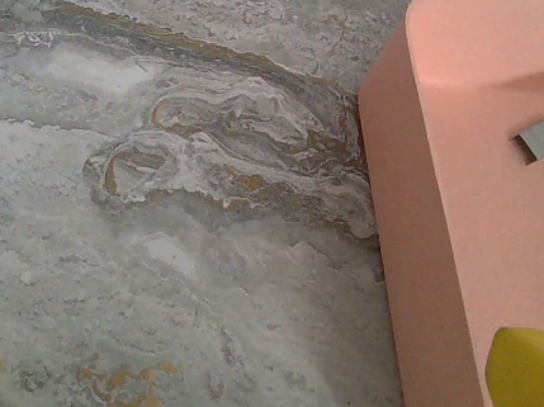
* **the tray @ x=431, y=245 distance along gripper axis (millimetres):** 41
* **sideways alignment to the tray @ x=431, y=245 (millimetres):** right by 50
